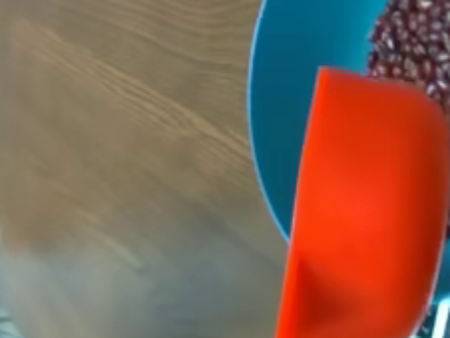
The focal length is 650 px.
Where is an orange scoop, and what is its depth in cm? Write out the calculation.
Pixel: (373, 181)
Edges: (290, 246), (436, 266)
Apparent size = sqrt((436 - 290)^2 + (266 - 246)^2) = 147 px
True size: about 3.0 cm
Depth = focal length * true size / apparent size = 650 * 3.0 / 147 = 13.3 cm
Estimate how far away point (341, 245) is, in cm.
12.3
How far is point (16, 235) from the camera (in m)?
0.910
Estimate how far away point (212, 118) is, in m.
0.513
